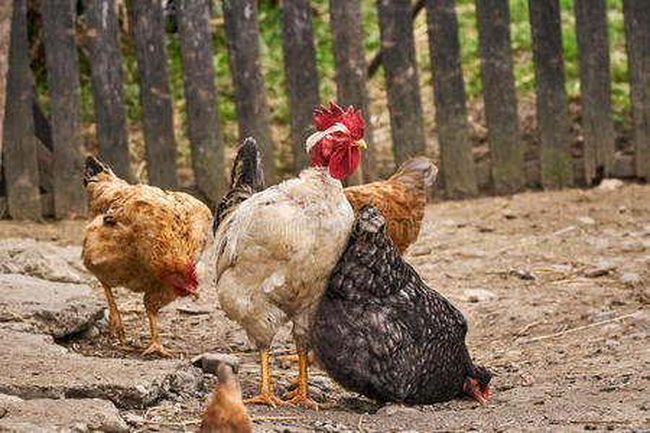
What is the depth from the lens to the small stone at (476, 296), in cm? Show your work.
Opposite edges: (461, 296), (497, 296)
Physical size across the view ≈ 23.7 cm
Apparent size = 497 - 461 = 36 px
Focal length ≈ 1750 px
Depth = focal length * physical size / apparent size = 1750 * 23.7 / 36 = 1152.1 cm
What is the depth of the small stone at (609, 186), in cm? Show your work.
Opposite edges: (595, 187), (623, 185)
Physical size across the view ≈ 25.0 cm
Apparent size = sqrt((623 - 595)^2 + (187 - 185)^2) = 28 px
Depth = focal length * physical size / apparent size = 1750 * 25.0 / 28 = 1562.5 cm
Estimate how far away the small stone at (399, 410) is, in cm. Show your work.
Opposite edges: (378, 411), (419, 410)
Physical size across the view ≈ 19.0 cm
Apparent size = sqrt((419 - 378)^2 + (411 - 410)^2) = 41 px
Depth = focal length * physical size / apparent size = 1750 * 19.0 / 41 = 811.0 cm
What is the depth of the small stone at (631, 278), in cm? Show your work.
Opposite edges: (619, 278), (640, 278)
Physical size across the view ≈ 14.2 cm
Apparent size = 640 - 619 = 21 px
Depth = focal length * physical size / apparent size = 1750 * 14.2 / 21 = 1183.3 cm
